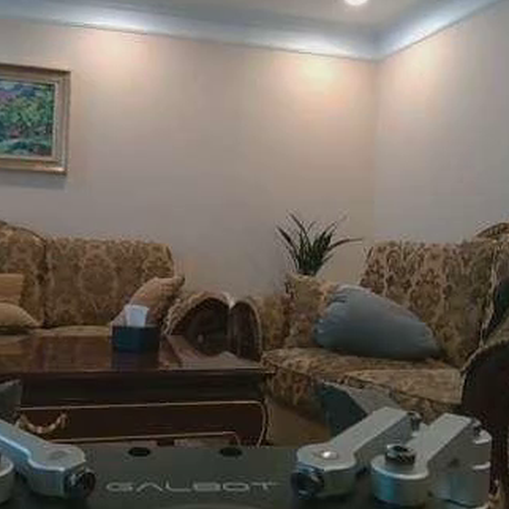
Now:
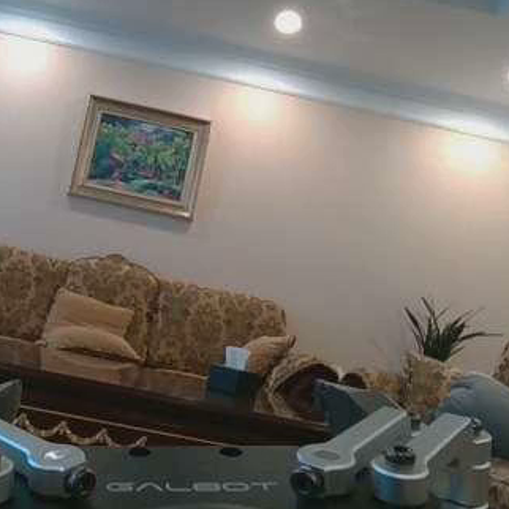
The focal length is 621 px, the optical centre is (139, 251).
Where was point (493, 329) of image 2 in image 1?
[356, 235]
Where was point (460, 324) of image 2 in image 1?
[328, 235]
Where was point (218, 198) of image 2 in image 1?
[89, 148]
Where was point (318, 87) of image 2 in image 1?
[170, 23]
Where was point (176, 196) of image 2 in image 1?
[47, 152]
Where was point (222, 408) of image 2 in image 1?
[132, 373]
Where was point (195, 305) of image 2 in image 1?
[83, 259]
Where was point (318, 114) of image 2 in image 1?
[174, 50]
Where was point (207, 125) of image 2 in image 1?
[67, 75]
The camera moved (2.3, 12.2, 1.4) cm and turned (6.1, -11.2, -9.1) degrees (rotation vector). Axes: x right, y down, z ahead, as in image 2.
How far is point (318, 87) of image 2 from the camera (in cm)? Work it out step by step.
Match in image 1: (170, 23)
Lens distortion: small
With the camera's turn undone = (170, 23) rotated by (-6.1, 11.2, 9.1) degrees = (322, 106)
Shift in y = 106 − 87 = 19 px
Pixels from centre = 106 − 251 = -145 px
Depth = (focal length × move down − pixels from centre × move ahead) / shift = (621 × 12.2 − (-145) × 1.4) / 19 = (7576.2 − (-203)) / 19 = 7779.2 / 19 = 409.4 cm
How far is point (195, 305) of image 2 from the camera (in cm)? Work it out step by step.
Match in image 1: (83, 259)
Lens distortion: small
With the camera's turn undone = (83, 259) rotated by (-6.1, 11.2, 9.1) degrees = (199, 326)
Shift in y = 326 − 305 = 21 px
Pixels from centre = 326 − 251 = 75 px
Depth = (focal length × move down − pixels from centre × move ahead) / shift = (621 × 12.2 − 75 × 1.4) / 21 = (7576.2 − 105) / 21 = 7471.2 / 21 = 355.8 cm
